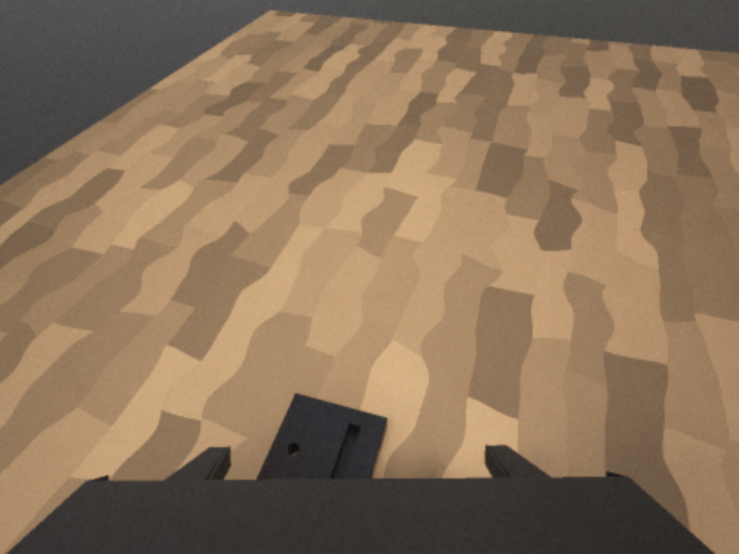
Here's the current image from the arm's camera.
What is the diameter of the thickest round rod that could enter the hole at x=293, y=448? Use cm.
0.7
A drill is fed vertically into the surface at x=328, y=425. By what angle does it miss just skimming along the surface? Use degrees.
90
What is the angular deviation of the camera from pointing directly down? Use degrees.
44
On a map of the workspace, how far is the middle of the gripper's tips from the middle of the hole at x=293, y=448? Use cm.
5.8
